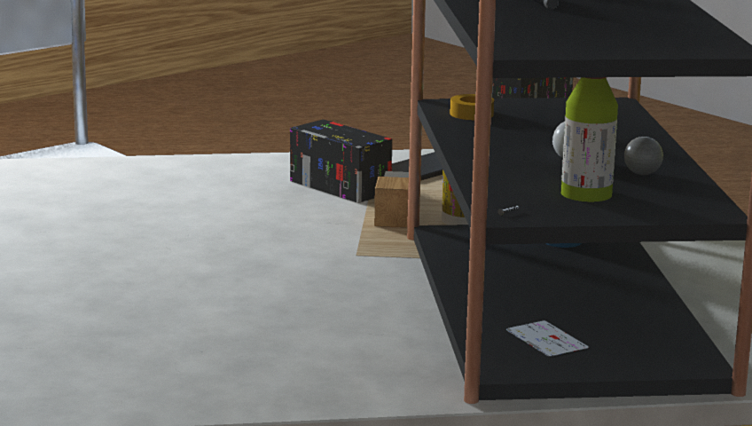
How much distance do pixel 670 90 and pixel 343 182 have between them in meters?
3.670

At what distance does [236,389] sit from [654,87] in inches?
170.87

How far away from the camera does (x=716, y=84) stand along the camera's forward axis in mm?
5691

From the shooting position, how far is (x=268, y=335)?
1896 mm

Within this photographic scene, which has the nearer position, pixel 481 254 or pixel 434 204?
pixel 481 254

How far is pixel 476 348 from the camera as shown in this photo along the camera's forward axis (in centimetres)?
171.5

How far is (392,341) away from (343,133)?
568mm

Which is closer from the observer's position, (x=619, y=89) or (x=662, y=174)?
(x=662, y=174)

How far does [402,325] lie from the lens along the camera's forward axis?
193.4 centimetres

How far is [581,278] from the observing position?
2037 mm

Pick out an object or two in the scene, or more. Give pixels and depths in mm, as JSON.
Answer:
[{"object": "ball", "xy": [643, 155], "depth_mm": 1836}, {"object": "card", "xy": [547, 338], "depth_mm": 1855}]

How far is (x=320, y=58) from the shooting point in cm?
640.2

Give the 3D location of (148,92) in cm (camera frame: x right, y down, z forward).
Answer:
(-79.9, -42.2, 586.3)

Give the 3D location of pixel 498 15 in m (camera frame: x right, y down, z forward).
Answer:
(0.134, -0.216, 1.824)

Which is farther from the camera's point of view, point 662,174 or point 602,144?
point 662,174

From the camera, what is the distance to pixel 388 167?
237.9cm

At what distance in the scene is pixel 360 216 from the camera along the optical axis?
230.1cm

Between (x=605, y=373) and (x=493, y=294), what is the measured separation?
0.806ft
